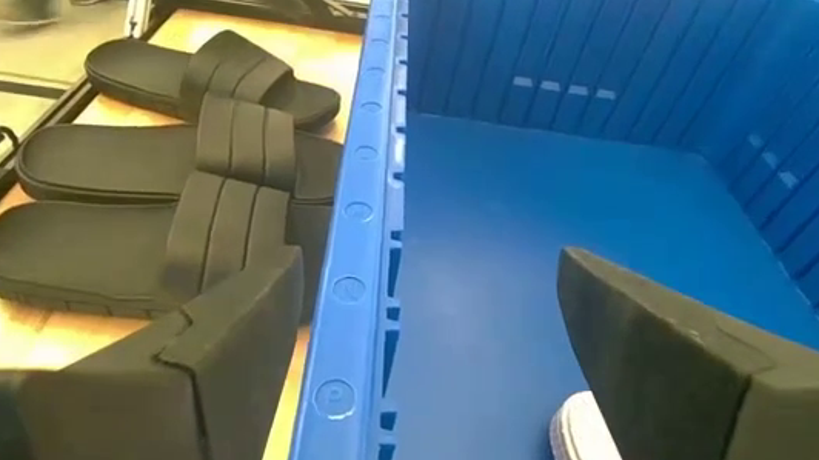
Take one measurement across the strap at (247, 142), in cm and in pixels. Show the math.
Actual span ≈ 7.9 cm
Endpoints: (199, 130), (295, 154)
Apparent span = √((295 - 199)² + (154 - 130)²) = 99 px
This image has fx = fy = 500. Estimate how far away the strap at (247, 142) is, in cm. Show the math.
Depth = focal length · actual span / apparent span = 500 · 7.9 / 99 = 39.9 cm
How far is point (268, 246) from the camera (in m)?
0.339
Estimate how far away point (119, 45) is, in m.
0.567
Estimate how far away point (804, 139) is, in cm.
45.5
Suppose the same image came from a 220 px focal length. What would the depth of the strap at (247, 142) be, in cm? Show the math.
Depth = focal length · actual span / apparent span = 220 · 7.9 / 99 = 17.6 cm
